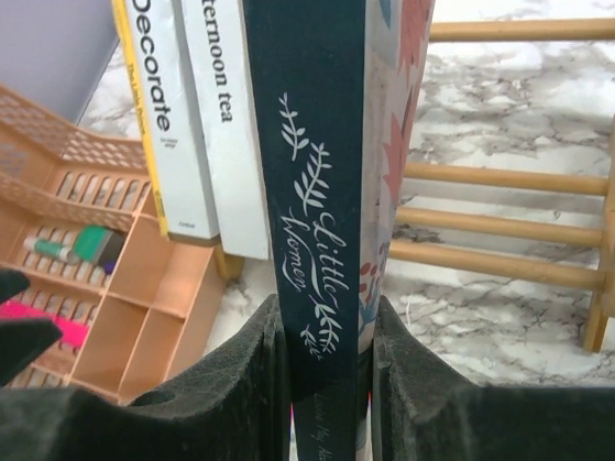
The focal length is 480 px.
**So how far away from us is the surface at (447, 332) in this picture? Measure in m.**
0.408 m

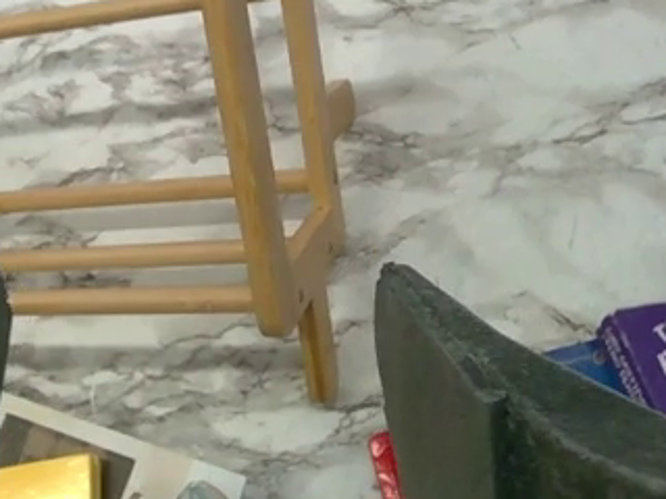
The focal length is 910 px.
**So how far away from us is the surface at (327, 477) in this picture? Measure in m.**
0.514 m

